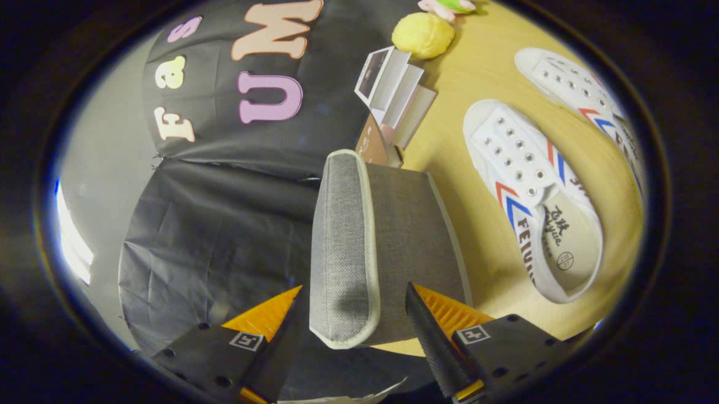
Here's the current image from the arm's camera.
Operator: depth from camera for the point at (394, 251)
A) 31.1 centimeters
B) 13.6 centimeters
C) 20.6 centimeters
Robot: C
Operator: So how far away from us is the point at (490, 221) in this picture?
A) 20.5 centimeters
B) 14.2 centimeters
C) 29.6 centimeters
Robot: A
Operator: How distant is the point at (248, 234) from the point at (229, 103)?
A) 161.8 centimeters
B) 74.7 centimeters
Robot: B
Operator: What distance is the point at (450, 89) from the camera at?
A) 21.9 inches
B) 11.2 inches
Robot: B
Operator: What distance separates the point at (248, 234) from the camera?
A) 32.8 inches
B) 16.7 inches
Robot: A
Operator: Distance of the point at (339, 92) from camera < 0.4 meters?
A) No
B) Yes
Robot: A
